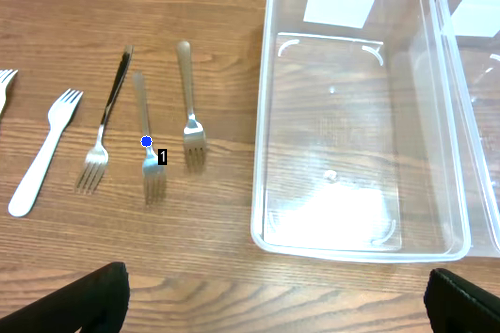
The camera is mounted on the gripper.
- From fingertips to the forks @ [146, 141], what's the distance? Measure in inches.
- about 12.3 inches
